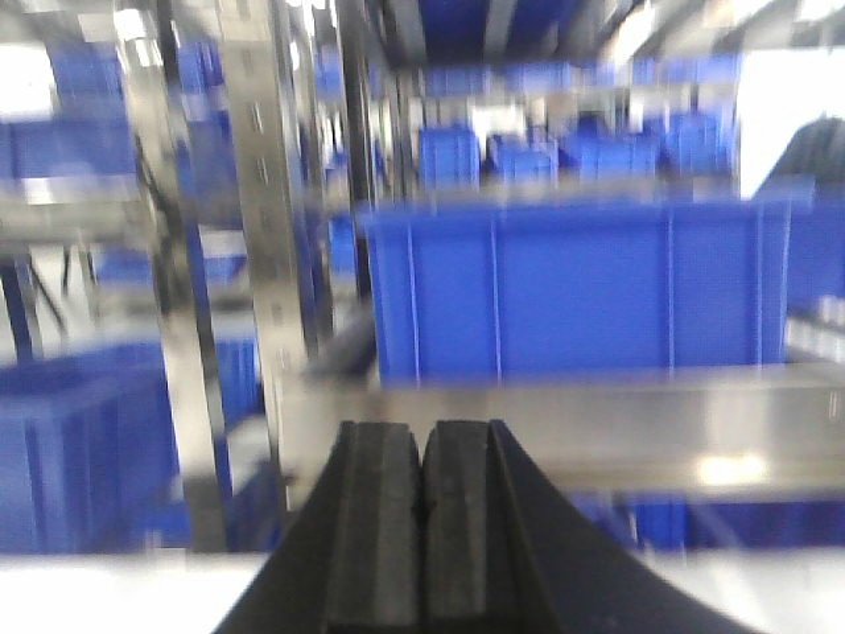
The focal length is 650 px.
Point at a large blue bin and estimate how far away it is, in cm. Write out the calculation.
Position in the image: (506, 293)
Endpoints: (373, 293), (784, 288)
Size in pixels = √((784 − 373)² + (293 − 288)²) = 411 px
Physical size ≈ 32.6 cm
Depth = focal length × physical size ÷ size in pixels = 650 × 32.6 ÷ 411 = 51.6 cm
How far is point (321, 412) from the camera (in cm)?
53.5
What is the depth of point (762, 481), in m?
0.535
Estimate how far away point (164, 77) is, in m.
0.574
